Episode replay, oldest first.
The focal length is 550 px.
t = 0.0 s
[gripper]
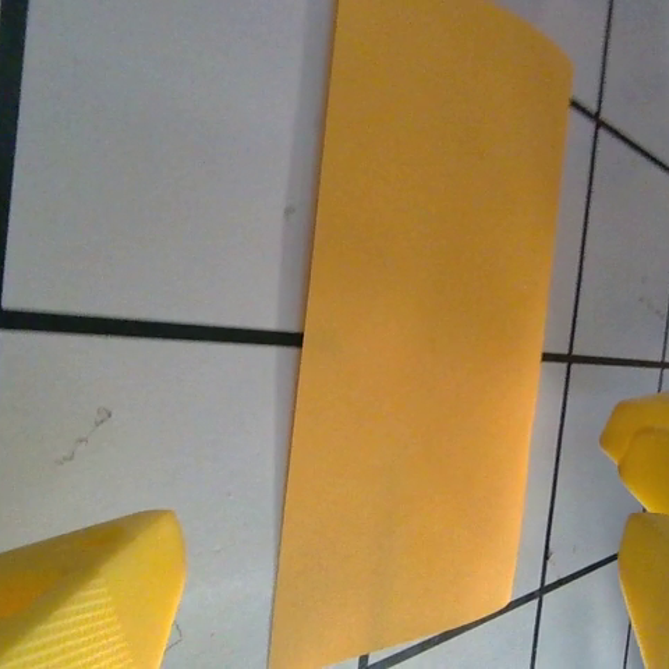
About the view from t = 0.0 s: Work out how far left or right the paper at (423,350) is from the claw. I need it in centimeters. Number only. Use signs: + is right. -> 0.8
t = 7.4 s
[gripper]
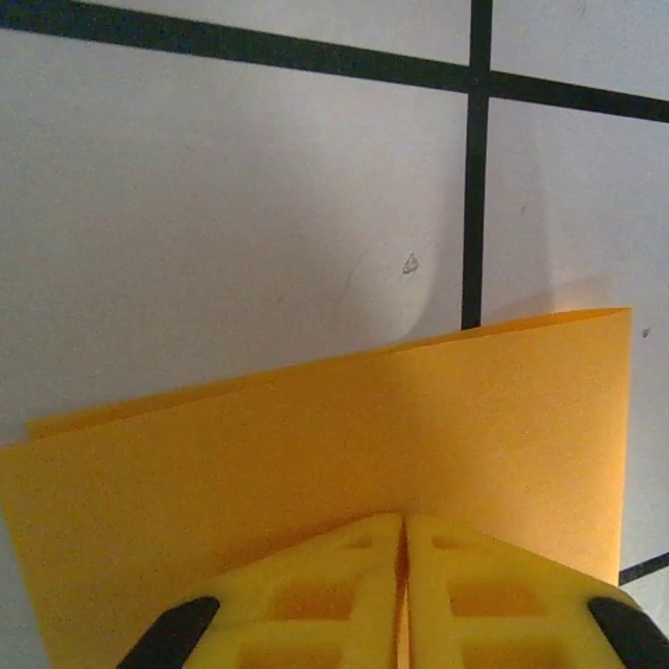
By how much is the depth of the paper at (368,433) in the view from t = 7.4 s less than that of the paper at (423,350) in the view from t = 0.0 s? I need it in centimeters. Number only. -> 8.4
